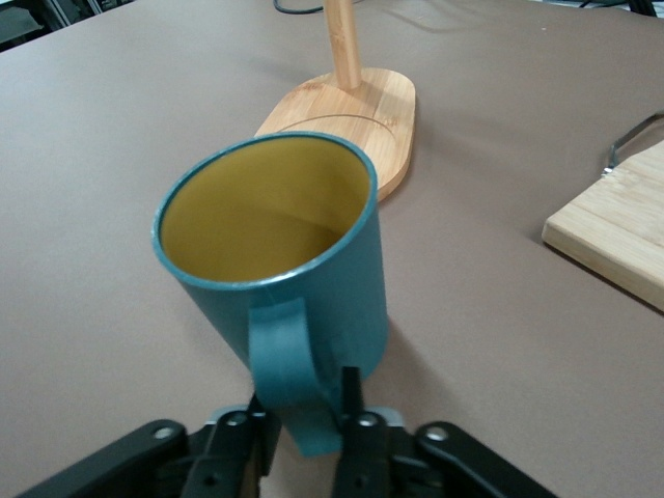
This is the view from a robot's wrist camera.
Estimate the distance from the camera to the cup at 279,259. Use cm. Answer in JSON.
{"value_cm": 20.3}
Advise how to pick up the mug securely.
Grip it firmly by the handle.
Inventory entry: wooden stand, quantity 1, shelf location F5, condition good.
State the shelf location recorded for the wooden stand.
The wooden stand's shelf location is F5.
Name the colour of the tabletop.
Greyish brown.
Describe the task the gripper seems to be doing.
The gripper seems to be grasping a mug by its handle, perhaps to move it or hang it on the wooden stand.
